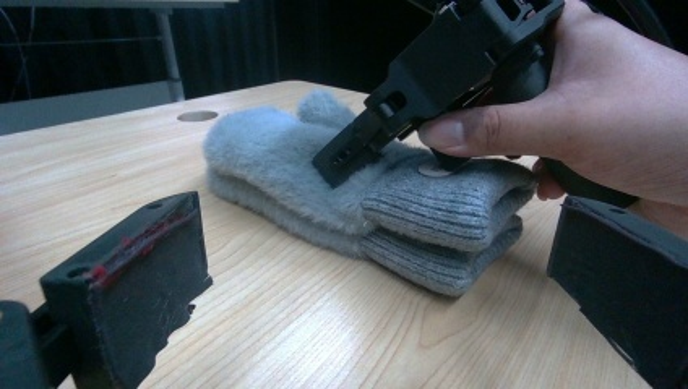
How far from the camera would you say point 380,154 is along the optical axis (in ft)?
0.669

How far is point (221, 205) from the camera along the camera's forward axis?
0.854ft

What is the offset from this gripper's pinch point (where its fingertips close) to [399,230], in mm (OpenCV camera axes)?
(20, 11, 71)

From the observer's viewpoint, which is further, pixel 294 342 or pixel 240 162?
pixel 240 162

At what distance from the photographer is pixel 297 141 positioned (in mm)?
220

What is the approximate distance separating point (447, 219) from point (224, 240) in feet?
0.452

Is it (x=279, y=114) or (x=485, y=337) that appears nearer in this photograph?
(x=485, y=337)

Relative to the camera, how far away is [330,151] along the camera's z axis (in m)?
0.198

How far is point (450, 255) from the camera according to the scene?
17.5 centimetres

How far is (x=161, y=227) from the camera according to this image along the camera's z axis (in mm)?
72

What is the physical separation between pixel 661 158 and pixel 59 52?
1317 mm

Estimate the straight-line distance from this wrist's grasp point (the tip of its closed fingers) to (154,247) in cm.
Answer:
6.5

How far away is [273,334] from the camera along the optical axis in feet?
0.526

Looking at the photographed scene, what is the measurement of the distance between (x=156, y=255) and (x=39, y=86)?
127.7cm

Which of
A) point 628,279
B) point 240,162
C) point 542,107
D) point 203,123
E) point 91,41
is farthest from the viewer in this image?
point 91,41

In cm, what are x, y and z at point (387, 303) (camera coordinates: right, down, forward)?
(2.2, 5.5, 17.9)

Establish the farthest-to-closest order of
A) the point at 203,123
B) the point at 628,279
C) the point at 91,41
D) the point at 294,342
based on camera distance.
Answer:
the point at 91,41 > the point at 203,123 > the point at 294,342 > the point at 628,279

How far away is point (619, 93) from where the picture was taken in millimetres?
119

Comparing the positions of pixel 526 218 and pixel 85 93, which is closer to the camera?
pixel 526 218

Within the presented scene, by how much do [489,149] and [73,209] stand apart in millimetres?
276

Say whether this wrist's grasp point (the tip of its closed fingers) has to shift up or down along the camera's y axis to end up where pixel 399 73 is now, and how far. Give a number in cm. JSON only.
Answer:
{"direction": "up", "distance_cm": 5.8}

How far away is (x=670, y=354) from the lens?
2.49 inches

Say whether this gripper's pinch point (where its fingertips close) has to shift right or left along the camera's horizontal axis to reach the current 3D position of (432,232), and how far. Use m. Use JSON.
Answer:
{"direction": "right", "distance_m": 0.033}

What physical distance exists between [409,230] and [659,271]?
0.117 metres

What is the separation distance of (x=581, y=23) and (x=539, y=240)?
13.7 cm

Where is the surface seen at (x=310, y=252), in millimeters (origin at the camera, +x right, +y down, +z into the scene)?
(-20, 35, 214)

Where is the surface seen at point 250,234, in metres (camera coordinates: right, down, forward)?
(-0.061, 0.026, 0.230)
